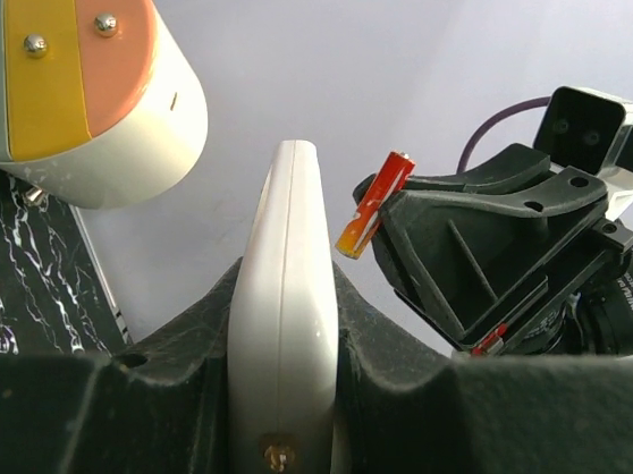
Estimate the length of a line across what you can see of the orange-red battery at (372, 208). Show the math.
Physical span ≈ 4.3 cm
Endpoints: (345, 254), (405, 154)
Span in pixels = √((405 − 345)² + (254 − 154)²) = 117 px
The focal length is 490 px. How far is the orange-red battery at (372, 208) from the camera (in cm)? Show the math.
Depth = focal length × physical span ÷ span in pixels = 490 × 4.3 ÷ 117 = 18.0 cm
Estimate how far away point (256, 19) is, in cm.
72.6
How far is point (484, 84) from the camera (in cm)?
71.8
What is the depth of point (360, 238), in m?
0.183
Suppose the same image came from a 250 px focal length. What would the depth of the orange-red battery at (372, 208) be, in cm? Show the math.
Depth = focal length × physical span ÷ span in pixels = 250 × 4.3 ÷ 117 = 9.2 cm
